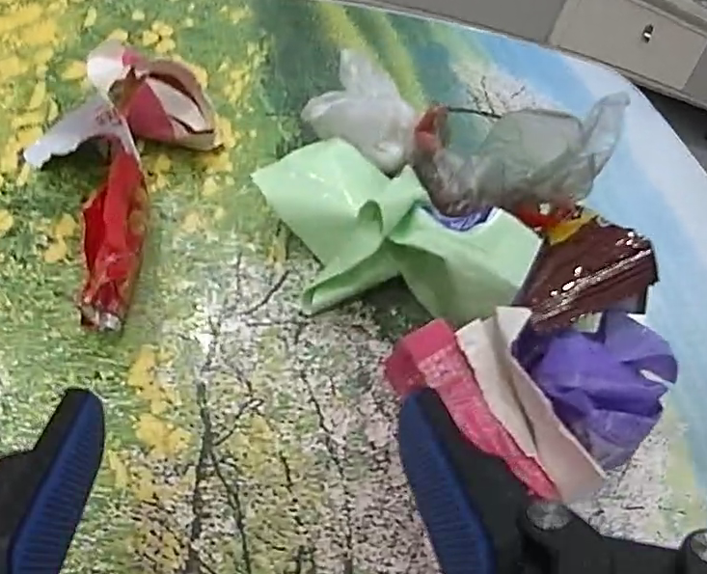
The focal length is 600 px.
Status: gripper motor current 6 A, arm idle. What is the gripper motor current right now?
The gripper motor current is 6 A.

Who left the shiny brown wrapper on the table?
Can't tell from the photo.

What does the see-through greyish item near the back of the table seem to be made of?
It seems to be made of thin, translucent plastic.

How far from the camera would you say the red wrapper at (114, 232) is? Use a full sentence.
The red wrapper at (114, 232) appears at a camera distance of 16.8 cm.

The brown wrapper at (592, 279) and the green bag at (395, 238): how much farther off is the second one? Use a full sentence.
Subtracting the depth of the brown wrapper at (592, 279) from that of the green bag at (395, 238) gives 2.9 cm.

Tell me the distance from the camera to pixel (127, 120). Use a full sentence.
In this image, the depth of pixel (127, 120) is roughly 22.4 cm.

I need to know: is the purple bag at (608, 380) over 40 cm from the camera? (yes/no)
no

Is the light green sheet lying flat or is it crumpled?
It is crumpled and twisted, not lying flat.

